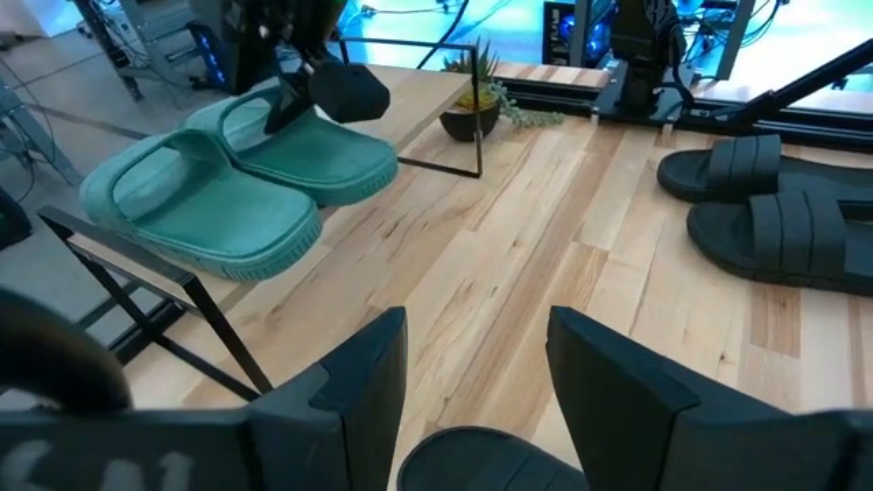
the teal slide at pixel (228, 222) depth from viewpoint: 323 mm
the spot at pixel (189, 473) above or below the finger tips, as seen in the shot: Below
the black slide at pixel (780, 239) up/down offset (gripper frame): Down by 78 mm
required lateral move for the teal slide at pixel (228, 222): Left
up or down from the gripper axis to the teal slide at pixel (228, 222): Down
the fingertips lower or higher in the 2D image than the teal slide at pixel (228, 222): Lower
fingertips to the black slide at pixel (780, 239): 442 mm
